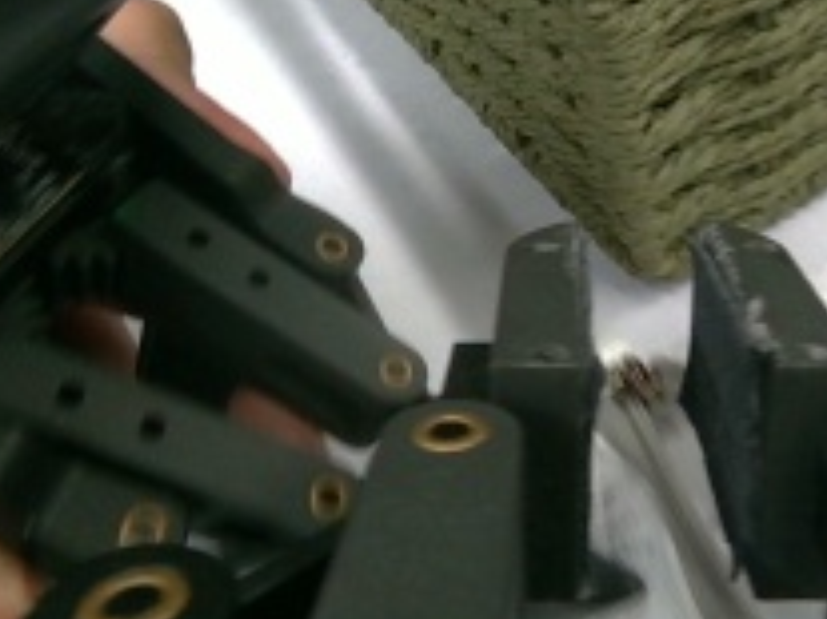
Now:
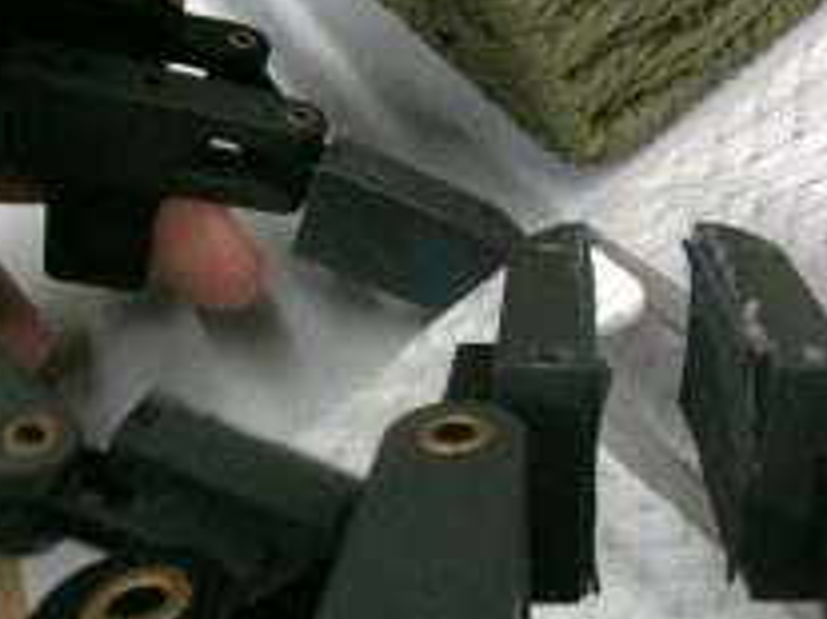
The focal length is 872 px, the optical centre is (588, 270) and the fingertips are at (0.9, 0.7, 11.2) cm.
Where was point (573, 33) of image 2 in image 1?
[670, 170]
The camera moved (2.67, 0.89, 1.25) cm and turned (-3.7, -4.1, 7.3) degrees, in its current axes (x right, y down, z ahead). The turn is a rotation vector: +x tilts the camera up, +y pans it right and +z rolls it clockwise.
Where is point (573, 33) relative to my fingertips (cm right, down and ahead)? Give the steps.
In image 1: (670, 170)
Lens distortion: small
Without the rotation = (670, 170) rotated by (3.7, 4.1, -7.3) degrees = (717, 98)
Shift in x = 717 − 573 = 144 px
Pixels from centre = 717 − 588 = 129 px
Depth = (focal length × move right − pixels from centre × move ahead) ÷ shift = (872 × 2.67 − 129 × 1.25) ÷ 144 = (2328.24 − 161.25) ÷ 144 = 2166.99 ÷ 144 = 15.0 cm
Right of the camera = (x − centre x) × depth ÷ focal length = (573 − 588) × 15.0 ÷ 872 = -0.3 cm
Down from the camera = (y − centre y) × depth ÷ focal length = (33 − 270) × 15.0 ÷ 872 = -4.1 cm
Offset = (right, down, depth) − fingertips = (-0.3, -4.1, 15.0) − (0.9, 0.7, 11.2) = (-1.2, -4.8, 3.8) cm
Between the fingers? no
